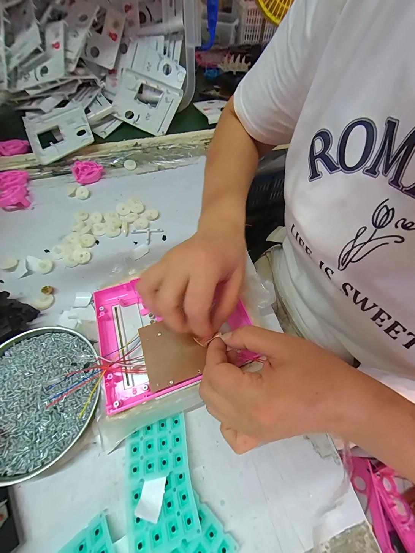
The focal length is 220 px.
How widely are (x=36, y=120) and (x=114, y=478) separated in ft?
2.149

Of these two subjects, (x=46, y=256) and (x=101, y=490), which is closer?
(x=101, y=490)

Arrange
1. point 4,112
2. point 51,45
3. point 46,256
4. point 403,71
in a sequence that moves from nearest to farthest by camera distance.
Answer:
point 403,71 → point 46,256 → point 51,45 → point 4,112

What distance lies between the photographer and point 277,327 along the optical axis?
28.7 cm

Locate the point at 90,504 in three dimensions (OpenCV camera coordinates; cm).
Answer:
(-10.8, 21.1, 20.2)

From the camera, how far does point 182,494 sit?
19.4cm

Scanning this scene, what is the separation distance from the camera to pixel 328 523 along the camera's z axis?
0.650ft

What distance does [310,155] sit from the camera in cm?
21.5

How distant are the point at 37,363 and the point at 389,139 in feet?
1.276

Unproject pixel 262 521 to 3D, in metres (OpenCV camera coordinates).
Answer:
(0.050, 0.221, 0.197)

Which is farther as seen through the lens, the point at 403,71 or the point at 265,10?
the point at 265,10

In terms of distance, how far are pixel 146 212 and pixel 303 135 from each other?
0.847 ft

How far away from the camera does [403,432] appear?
15.0 cm

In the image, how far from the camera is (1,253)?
0.339 m

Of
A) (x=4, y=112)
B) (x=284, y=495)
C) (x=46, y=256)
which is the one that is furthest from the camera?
(x=4, y=112)

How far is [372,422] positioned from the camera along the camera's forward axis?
6.04 inches

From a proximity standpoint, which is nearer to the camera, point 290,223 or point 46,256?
point 290,223

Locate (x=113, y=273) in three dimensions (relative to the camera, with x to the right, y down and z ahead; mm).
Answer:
(-135, -5, 312)

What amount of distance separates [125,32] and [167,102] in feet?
0.602

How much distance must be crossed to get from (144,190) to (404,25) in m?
0.369

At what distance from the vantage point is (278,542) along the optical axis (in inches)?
7.53

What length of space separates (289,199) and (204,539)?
1.089 feet

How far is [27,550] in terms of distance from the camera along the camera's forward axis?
0.186 metres
